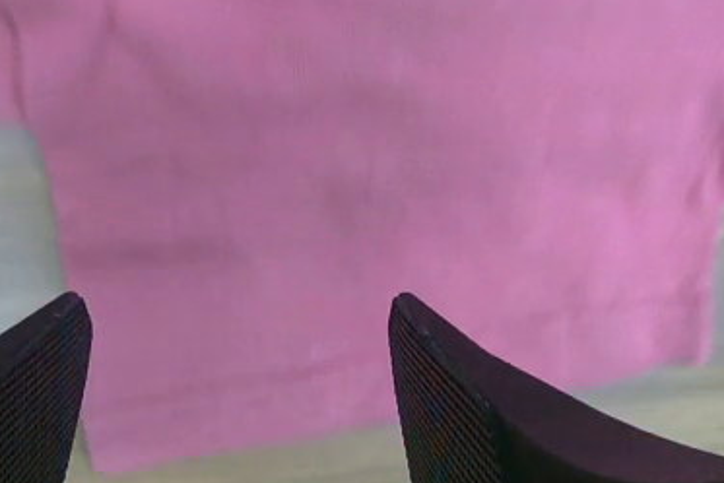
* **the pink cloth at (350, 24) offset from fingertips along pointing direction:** 3.3 in
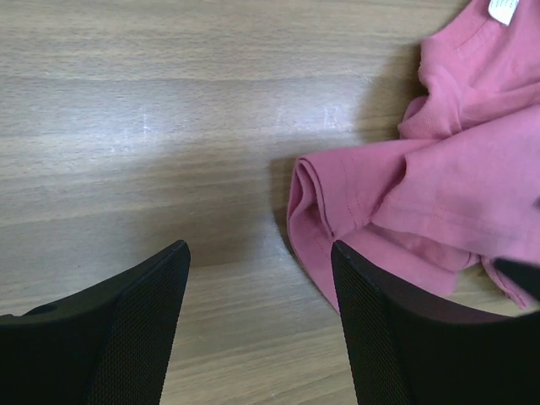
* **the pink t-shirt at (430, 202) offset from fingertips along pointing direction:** 1.6 in
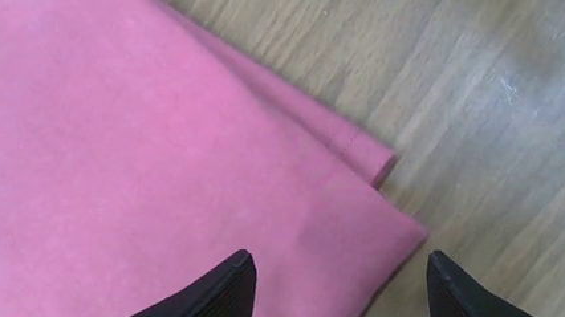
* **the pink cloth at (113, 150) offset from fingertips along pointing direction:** 2.1 in
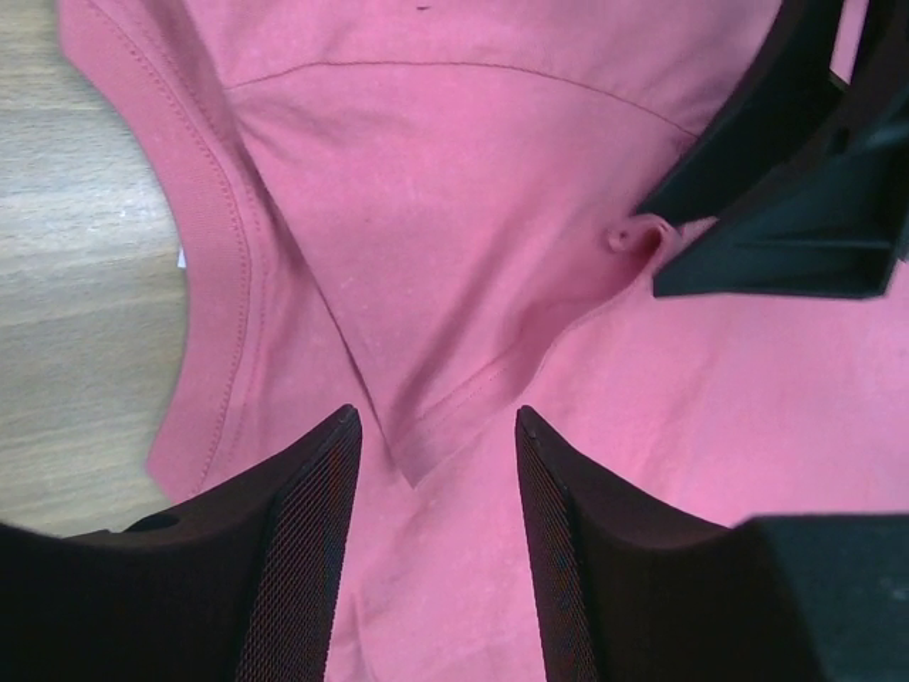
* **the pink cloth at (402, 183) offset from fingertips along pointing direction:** 4.7 in
